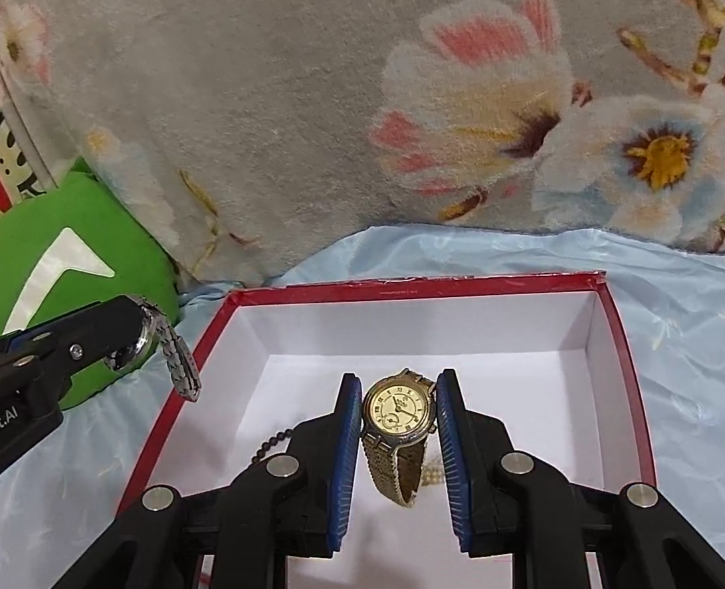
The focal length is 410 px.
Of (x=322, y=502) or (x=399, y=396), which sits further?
(x=399, y=396)

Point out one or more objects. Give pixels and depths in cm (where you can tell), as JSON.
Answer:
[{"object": "pale gold chain", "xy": [431, 474]}, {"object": "gold watch", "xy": [398, 424], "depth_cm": 11.4}, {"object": "silver watch", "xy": [174, 354], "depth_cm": 17.2}, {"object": "black bead bracelet", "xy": [271, 446]}]

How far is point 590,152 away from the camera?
305mm

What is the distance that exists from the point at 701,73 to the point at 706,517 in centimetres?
34.1

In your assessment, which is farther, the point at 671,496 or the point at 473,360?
the point at 473,360

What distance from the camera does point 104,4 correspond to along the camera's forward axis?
10.71 inches

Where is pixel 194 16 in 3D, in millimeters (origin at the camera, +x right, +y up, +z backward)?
(-153, 239, -282)

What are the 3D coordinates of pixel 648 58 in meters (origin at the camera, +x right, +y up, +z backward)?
(0.212, 0.179, -0.220)

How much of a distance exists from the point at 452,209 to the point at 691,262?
249 mm

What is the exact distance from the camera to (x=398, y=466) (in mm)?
127

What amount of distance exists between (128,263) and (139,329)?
0.40 meters

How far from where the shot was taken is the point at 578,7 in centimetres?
21.2

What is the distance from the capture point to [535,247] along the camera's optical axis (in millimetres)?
384

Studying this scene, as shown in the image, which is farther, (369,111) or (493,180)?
(493,180)

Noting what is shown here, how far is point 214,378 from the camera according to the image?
1.136ft

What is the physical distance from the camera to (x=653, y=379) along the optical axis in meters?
0.28

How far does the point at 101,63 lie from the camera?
32.4 centimetres

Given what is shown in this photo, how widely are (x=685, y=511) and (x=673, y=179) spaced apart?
0.930ft
